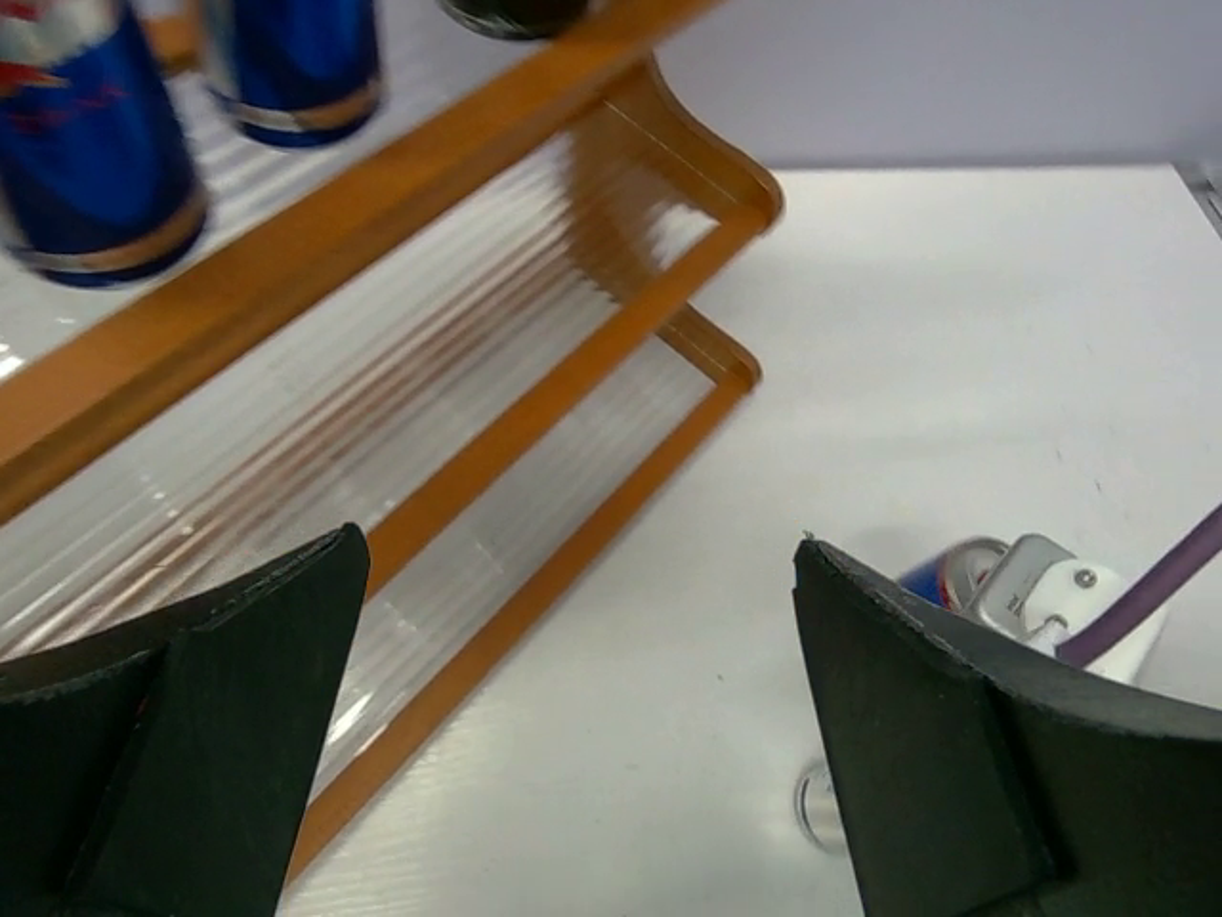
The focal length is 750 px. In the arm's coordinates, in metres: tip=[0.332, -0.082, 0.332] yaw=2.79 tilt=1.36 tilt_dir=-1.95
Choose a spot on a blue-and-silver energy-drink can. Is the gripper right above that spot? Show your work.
Blue-and-silver energy-drink can: pixel (291, 65)
Spot straight below the gripper: (510, 746)
Error right in the picture: about -0.081 m
Error up in the picture: about 0.128 m
Picture right, in the arm's axes = (cos(yaw), sin(yaw)) = (cos(2.79), sin(2.79)) = (-0.939, 0.344)
Picture up, in the arm's axes = (-sin(yaw), cos(yaw)) = (-0.344, -0.939)
Move = error right * picture right + error up * picture up = -0.081 * (-0.939, 0.344) + 0.128 * (-0.344, -0.939) = (0.032, -0.148) m
Goal = tip + move = (0.332, -0.082) + (0.032, -0.148) = (0.364, -0.230) m
Distance to move = sqrt(0.032^2 + (-0.148)^2) = 0.151 m
Lined up (within 0.02 m)? 0.151 >= 0.02, so no
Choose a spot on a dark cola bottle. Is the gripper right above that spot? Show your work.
Dark cola bottle: pixel (510, 27)
Spot straight below the gripper: (510, 746)
Error right in the picture: about -0.028 m
Error up in the picture: about 0.195 m
Picture right, in the arm's axes = (cos(yaw), sin(yaw)) = (cos(2.79), sin(2.79)) = (-0.939, 0.344)
Picture up, in the arm's axes = (-sin(yaw), cos(yaw)) = (-0.344, -0.939)
Move = error right * picture right + error up * picture up = -0.028 * (-0.939, 0.344) + 0.195 * (-0.344, -0.939) = (-0.041, -0.193) m
Goal = tip + move = (0.332, -0.082) + (-0.041, -0.193) = (0.291, -0.275) m
Distance to move = sqrt((-0.041)^2 + (-0.193)^2) = 0.197 m
Lined up (within 0.02 m)? 0.197 >= 0.02, so no
